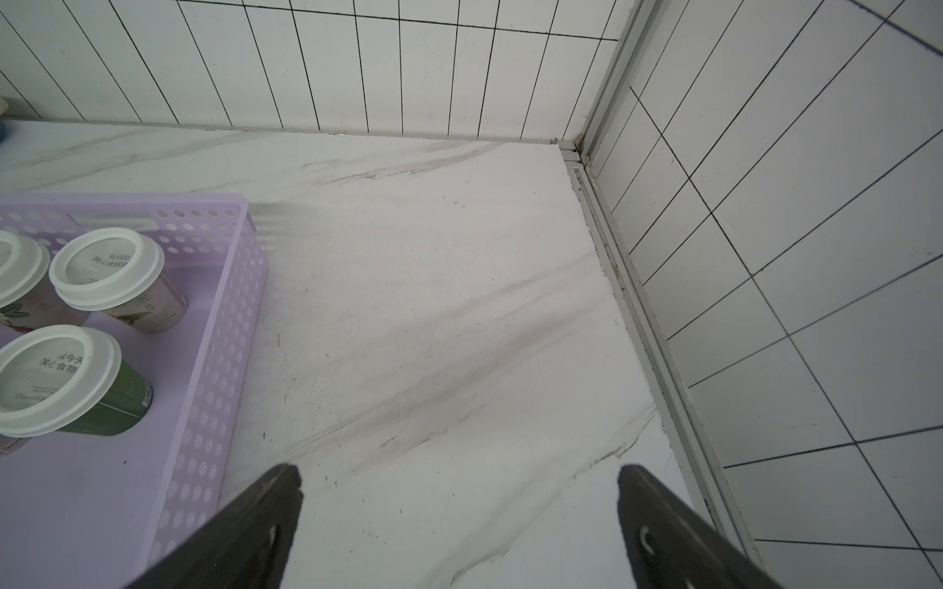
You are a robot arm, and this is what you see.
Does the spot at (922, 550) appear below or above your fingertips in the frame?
The spot at (922, 550) appears below the fingertips in the frame.

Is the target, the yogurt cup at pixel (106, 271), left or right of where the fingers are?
For the yogurt cup at pixel (106, 271), it's left.

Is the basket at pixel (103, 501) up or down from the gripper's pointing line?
Shift down.

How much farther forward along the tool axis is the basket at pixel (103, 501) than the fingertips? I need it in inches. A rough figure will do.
Estimated 4 inches.

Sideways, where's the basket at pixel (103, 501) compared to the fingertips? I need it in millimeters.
It's 271 millimeters to the left.

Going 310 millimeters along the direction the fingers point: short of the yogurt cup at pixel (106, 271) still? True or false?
False.

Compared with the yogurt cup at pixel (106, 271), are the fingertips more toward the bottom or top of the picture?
The fingertips are nearer the bottom of the picture than the yogurt cup at pixel (106, 271).

